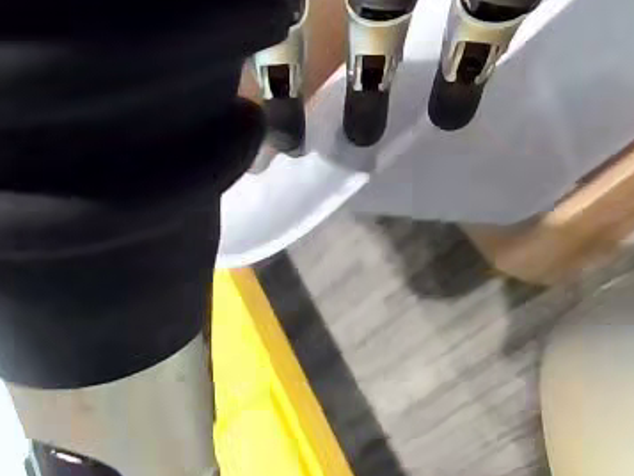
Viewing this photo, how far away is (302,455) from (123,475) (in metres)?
0.513

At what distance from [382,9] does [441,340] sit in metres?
0.579

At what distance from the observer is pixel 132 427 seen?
75 mm

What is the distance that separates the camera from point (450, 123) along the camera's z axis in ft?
0.556

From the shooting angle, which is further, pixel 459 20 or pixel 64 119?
pixel 459 20

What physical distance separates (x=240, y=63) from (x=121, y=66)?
0.017m

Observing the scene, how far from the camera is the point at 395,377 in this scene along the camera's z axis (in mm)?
689

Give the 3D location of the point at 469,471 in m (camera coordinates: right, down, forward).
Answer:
(0.177, 0.272, 0.621)

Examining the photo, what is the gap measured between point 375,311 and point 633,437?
592 millimetres

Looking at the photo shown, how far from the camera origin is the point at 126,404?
7.3 centimetres

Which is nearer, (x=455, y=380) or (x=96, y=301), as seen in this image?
(x=96, y=301)

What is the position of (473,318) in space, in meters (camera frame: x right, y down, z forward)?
(0.186, 0.096, 0.644)

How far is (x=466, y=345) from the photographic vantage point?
64.3 cm

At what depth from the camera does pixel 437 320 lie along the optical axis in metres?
0.668

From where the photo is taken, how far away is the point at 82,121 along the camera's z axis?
0.053 m

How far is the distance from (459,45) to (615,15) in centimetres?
12.0

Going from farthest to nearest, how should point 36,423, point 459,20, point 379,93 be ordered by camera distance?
1. point 379,93
2. point 459,20
3. point 36,423

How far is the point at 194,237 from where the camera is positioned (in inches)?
2.73

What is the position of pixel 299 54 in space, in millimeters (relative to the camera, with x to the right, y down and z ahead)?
(-5, -49, 145)

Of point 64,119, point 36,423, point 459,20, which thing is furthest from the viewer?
point 459,20

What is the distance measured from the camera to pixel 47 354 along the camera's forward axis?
0.066 meters

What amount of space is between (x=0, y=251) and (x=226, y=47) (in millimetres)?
33

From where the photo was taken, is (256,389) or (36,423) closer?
(36,423)
